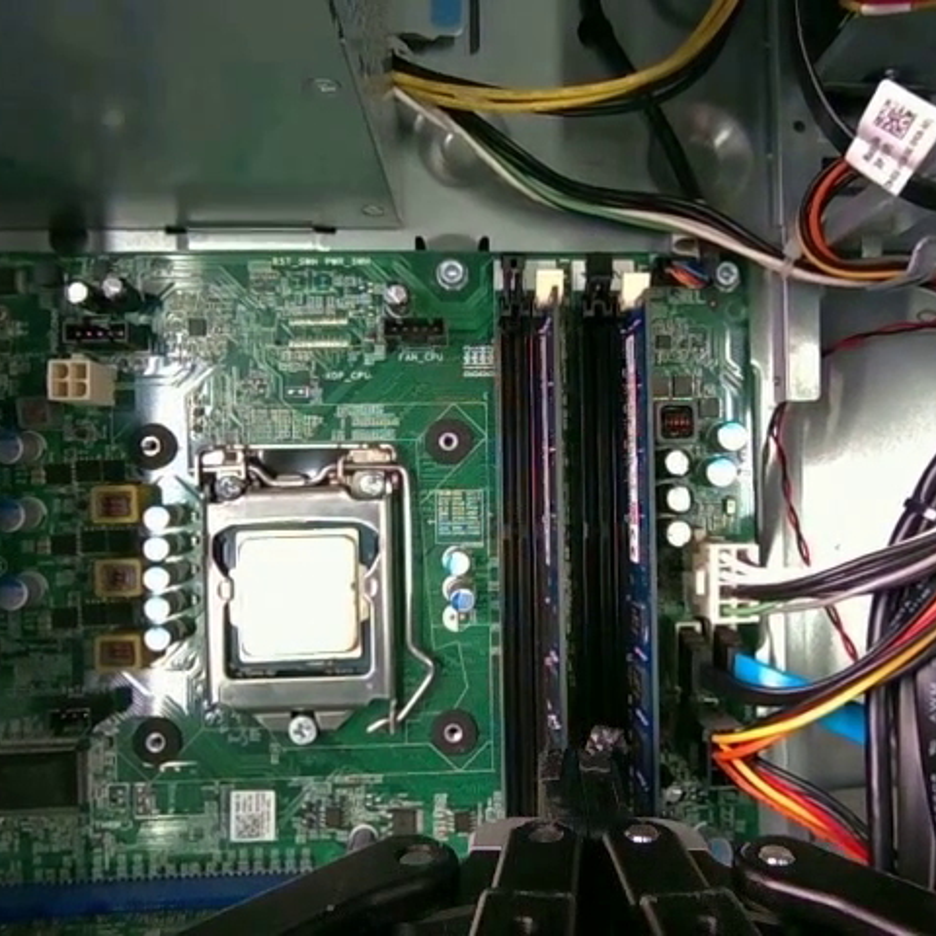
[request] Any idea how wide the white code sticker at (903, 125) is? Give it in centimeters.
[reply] The width across the white code sticker at (903, 125) works out to 1.3cm.
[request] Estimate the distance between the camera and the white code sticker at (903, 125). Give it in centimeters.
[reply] From the lens, the white code sticker at (903, 125) is about 13.4cm away.
